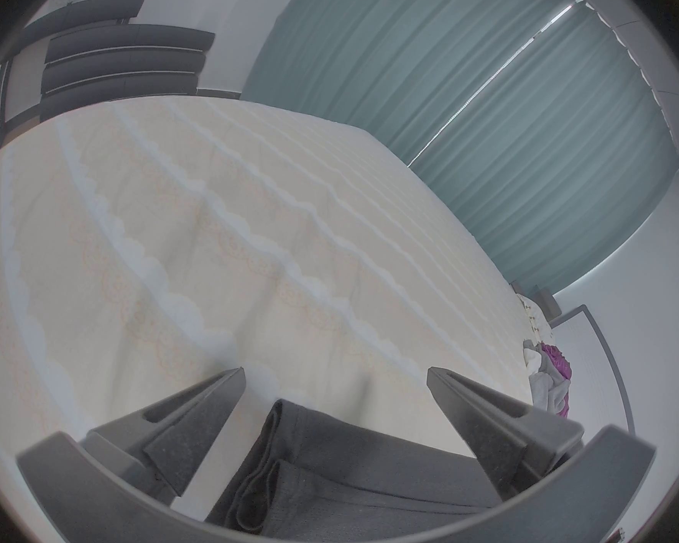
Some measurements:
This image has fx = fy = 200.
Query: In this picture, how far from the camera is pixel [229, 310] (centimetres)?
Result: The camera is 10.7 cm from pixel [229, 310].
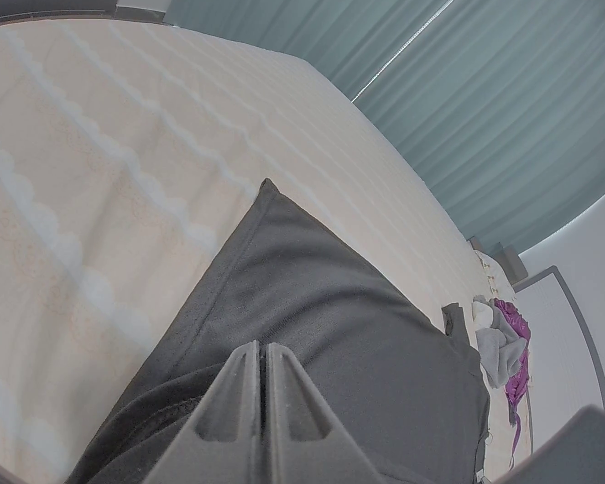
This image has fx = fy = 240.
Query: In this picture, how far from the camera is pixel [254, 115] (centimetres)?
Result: The camera is 32.1 cm from pixel [254, 115].
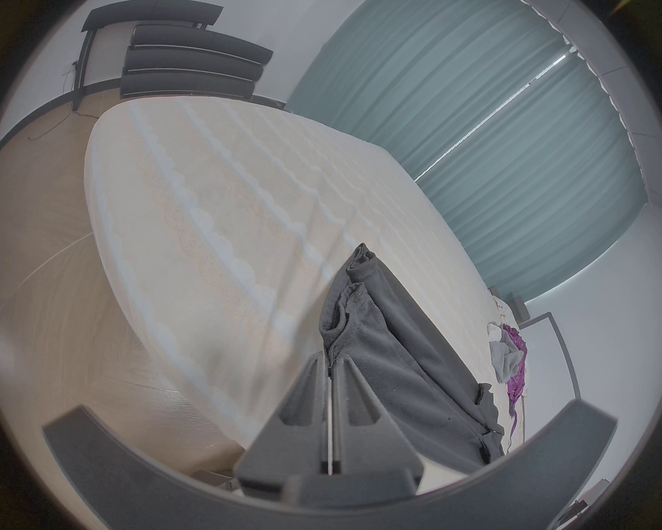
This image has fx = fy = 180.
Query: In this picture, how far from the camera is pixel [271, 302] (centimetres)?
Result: The camera is 13.7 cm from pixel [271, 302].
